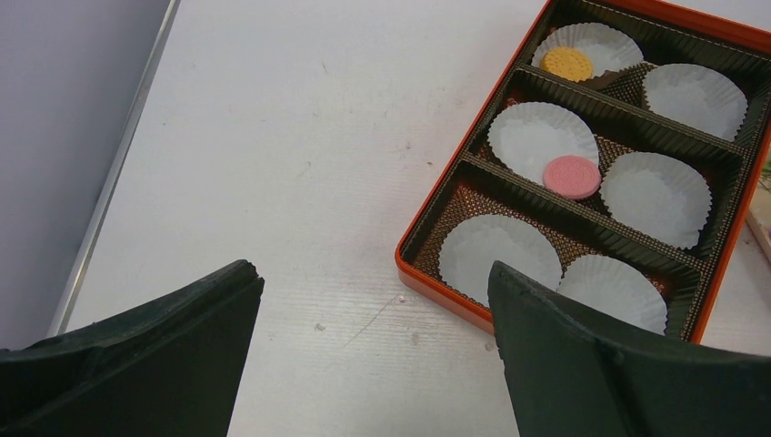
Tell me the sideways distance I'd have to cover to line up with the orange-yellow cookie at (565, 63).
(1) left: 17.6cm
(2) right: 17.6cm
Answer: 2
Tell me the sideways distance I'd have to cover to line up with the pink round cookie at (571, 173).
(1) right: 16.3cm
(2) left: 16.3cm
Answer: 1
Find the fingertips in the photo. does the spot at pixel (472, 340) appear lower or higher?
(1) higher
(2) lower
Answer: 2
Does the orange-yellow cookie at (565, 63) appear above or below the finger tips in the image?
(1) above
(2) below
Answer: 1
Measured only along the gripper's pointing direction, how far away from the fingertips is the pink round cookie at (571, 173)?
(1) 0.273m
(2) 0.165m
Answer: 2
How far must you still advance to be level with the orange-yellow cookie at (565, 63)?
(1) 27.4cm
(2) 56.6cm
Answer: 1
